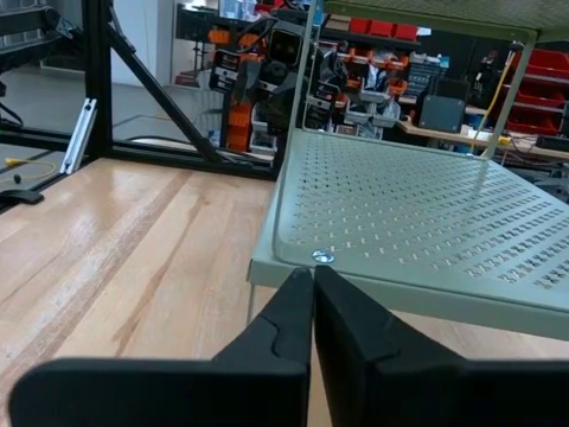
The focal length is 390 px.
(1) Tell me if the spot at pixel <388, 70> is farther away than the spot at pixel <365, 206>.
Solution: Yes.
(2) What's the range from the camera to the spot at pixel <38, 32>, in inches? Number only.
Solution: 29.1
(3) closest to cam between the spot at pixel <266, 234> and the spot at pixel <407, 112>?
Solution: spot at pixel <266, 234>
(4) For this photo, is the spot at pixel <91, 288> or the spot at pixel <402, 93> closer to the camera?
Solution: spot at pixel <91, 288>
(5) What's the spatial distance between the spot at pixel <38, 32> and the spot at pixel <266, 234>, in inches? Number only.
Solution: 32.5
